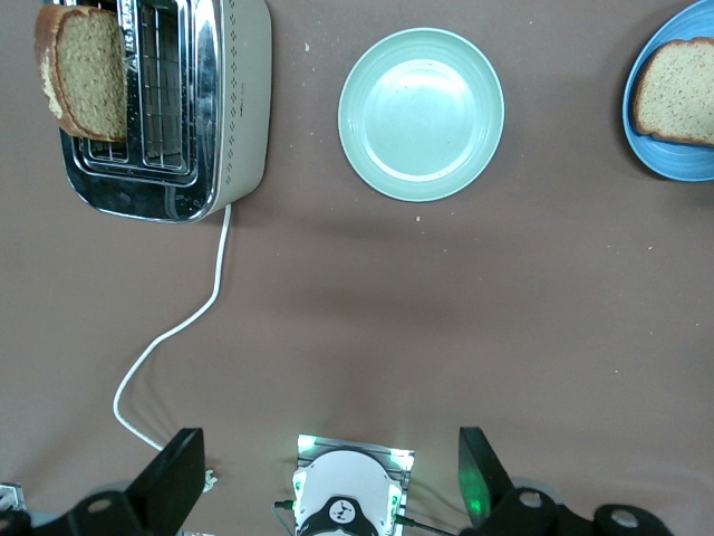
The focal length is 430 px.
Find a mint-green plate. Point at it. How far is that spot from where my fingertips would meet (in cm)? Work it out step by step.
Where the fingertips would meet: pixel (333, 436), depth ≈ 16.4 cm
Mint-green plate: pixel (420, 116), depth ≈ 53.4 cm
Ahead = object depth - fingertip depth = 53.4 - 16.4 = 37.0 cm
Right of the fingertips ≈ 8.4 cm
Down from the fingertips ≈ -25.5 cm
Straight-line distance = sqrt(ahead^2 + right^2 + down^2) = sqrt(37.0^2 + 8.4^2 + (-25.5)^2) = 45.7 cm
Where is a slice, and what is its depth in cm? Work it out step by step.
Location: (78, 39)
Edges: (41, 74), (124, 72)
Size in pixels = sqrt((124 - 41)^2 + (74 - 72)^2) = 83 px
Actual size ≈ 7.2 cm
Distance = focal length * actual size / size in pixels = 430 * 7.2 / 83 = 37.3 cm
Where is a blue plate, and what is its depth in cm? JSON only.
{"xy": [675, 161], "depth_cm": 52.7}
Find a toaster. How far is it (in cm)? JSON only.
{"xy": [190, 159], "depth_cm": 39.7}
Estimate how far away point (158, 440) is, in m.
0.752
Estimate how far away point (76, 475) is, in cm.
79.6
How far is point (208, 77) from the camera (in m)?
0.373
